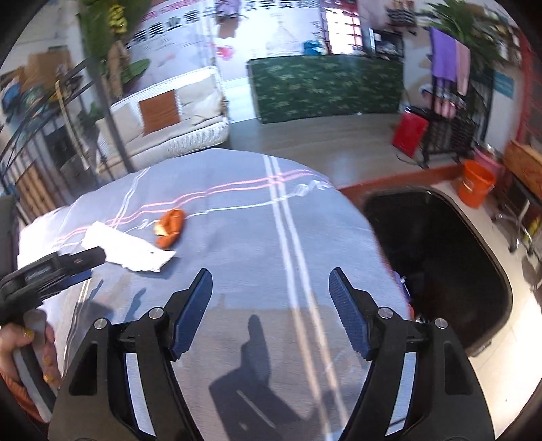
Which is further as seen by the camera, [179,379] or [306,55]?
[306,55]

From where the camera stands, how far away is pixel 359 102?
1.956 m

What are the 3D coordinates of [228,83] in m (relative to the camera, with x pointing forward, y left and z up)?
(2.001, 0.514, 1.577)

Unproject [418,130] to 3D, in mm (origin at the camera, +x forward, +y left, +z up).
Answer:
(1089, -1015, 618)

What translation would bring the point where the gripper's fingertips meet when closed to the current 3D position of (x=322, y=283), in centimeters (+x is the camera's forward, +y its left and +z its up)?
(3.9, -4.2, -1.7)

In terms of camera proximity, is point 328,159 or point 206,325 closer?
point 206,325

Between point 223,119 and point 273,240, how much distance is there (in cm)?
121.4

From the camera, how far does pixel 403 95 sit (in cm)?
191.4

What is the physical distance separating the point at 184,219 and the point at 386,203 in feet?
1.065

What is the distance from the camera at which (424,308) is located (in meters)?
0.333

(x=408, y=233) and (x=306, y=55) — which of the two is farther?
(x=306, y=55)

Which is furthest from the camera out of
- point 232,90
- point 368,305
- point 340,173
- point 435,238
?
point 232,90

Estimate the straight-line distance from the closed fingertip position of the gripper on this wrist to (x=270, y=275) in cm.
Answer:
6.0

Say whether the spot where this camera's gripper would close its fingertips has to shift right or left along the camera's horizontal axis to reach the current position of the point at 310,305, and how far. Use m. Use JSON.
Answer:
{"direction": "right", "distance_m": 0.029}

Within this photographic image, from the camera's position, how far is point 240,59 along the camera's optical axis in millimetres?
1840

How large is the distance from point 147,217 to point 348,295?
31.4 cm

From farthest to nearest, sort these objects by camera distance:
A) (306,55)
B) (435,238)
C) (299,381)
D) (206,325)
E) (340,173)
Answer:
(306,55) → (340,173) → (435,238) → (206,325) → (299,381)

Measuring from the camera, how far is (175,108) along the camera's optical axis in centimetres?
140.8

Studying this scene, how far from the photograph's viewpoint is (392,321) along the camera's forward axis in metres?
0.063

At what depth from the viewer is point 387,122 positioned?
181.6 cm

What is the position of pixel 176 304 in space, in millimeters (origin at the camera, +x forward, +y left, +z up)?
(77, 41, -36)

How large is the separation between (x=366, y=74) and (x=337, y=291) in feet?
8.373

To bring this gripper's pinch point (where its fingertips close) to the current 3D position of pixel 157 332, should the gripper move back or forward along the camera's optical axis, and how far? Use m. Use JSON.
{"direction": "back", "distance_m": 0.069}

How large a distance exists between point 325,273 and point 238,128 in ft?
7.251

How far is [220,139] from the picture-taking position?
1.276 meters

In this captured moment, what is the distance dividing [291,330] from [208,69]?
74.39 inches

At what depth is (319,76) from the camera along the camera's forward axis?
1.739 m
